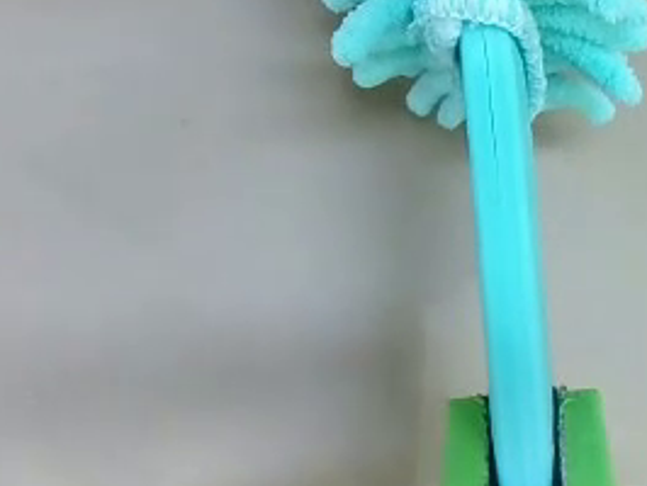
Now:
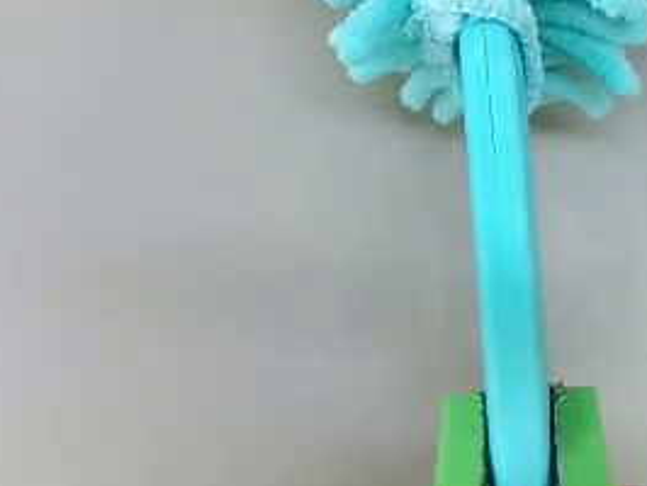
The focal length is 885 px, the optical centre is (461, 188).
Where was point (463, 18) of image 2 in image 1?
moved
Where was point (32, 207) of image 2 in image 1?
out of view
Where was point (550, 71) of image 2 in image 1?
moved
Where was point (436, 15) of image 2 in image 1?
moved
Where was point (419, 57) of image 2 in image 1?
moved
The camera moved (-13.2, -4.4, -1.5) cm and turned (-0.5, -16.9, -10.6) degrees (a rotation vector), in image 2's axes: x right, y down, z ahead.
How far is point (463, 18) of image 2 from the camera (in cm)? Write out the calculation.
Same point in image 1: it moved, so can't triangulate
Depth ≈ 14.1 cm
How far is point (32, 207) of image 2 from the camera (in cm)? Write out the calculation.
Same point in image 1: out of view, so can't triangulate
Depth ≈ 24.1 cm
